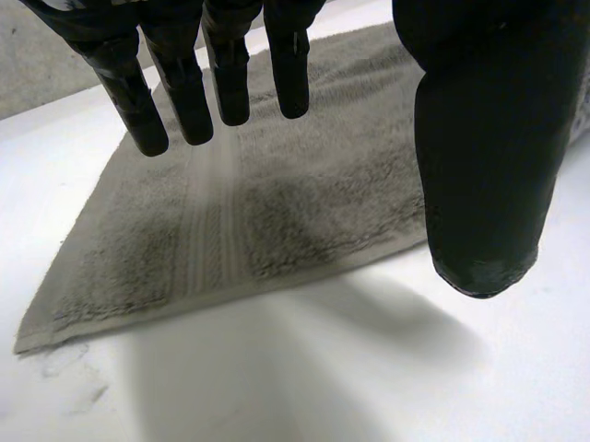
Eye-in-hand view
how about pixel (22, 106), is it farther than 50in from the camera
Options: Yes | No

No

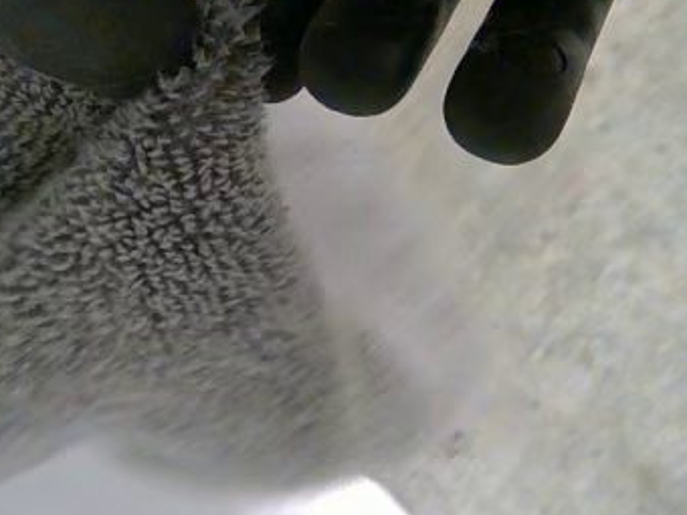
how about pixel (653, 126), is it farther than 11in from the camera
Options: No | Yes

Yes

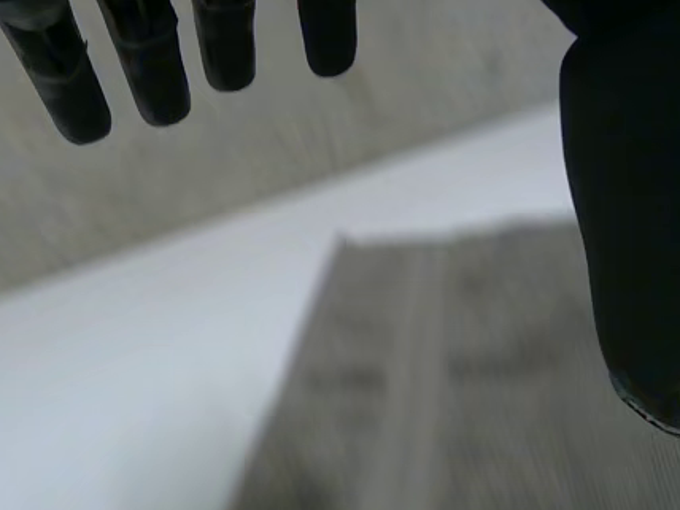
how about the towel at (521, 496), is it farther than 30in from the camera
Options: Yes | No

No

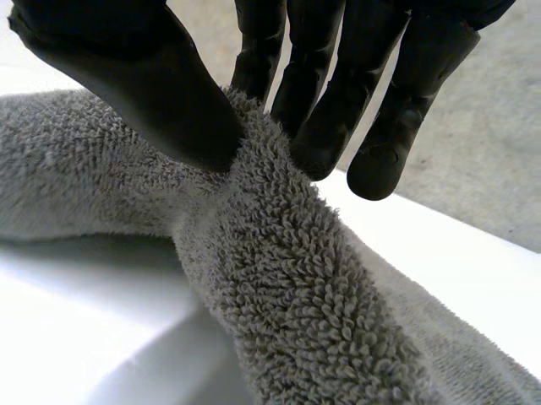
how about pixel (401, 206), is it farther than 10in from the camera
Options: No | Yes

Yes

